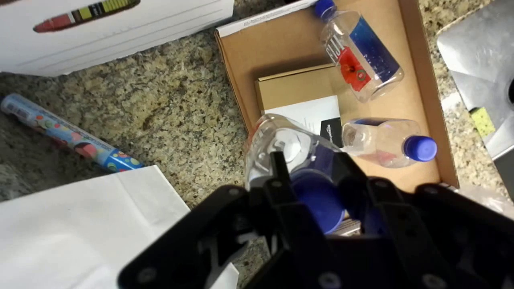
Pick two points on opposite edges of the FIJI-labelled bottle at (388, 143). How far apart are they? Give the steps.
True size ≈ 6.4 cm
Edges: (388, 167), (390, 119)
Size in the image = √((390 − 388)² + (167 − 119)²) = 48 px
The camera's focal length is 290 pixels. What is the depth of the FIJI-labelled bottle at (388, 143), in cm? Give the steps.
Distance from the camera = focal length × true size ÷ size in the image = 290 × 6.4 ÷ 48 = 38.7 cm
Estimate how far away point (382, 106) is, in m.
0.532
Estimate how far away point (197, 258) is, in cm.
8.8
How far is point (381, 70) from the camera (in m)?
0.412
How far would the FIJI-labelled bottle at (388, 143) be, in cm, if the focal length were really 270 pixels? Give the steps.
Distance from the camera = focal length × true size ÷ size in the image = 270 × 6.4 ÷ 48 = 36.0 cm
